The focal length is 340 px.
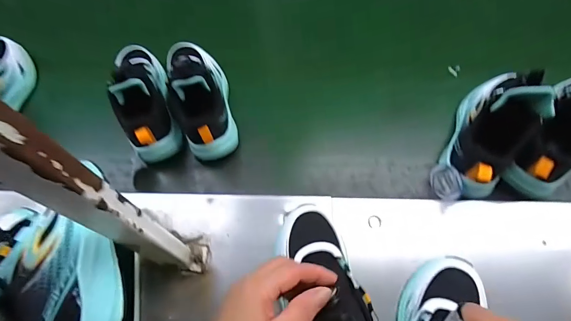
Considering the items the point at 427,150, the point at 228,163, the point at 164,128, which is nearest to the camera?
the point at 164,128

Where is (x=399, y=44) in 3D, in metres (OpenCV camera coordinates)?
(0.201, -0.204, 0.599)

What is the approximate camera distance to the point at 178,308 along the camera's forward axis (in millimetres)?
401

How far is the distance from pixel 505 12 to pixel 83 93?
0.796 meters

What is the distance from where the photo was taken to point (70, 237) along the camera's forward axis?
307 millimetres

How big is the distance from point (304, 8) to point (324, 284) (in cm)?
52.0

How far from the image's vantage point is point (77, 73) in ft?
2.037

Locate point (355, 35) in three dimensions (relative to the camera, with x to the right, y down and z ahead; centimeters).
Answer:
(13.0, -23.1, 62.9)

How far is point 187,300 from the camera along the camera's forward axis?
1.330ft

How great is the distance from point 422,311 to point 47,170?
329 millimetres

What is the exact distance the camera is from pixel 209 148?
0.467m

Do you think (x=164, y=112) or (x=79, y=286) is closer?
(x=79, y=286)

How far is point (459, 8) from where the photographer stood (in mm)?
690

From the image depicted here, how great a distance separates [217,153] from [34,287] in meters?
0.257

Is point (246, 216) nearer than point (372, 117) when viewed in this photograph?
Yes

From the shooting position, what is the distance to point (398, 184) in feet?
1.556

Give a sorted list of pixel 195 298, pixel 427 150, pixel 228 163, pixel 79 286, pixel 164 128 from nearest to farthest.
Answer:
pixel 79 286 < pixel 195 298 < pixel 164 128 < pixel 228 163 < pixel 427 150

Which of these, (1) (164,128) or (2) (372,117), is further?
(2) (372,117)

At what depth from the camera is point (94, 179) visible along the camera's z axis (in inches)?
8.71

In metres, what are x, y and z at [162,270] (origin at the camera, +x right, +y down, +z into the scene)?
(-0.151, 0.135, 0.416)

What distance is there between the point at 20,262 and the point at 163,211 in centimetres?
17.7

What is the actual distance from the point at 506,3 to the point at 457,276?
54.8cm

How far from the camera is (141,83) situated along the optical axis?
455 mm
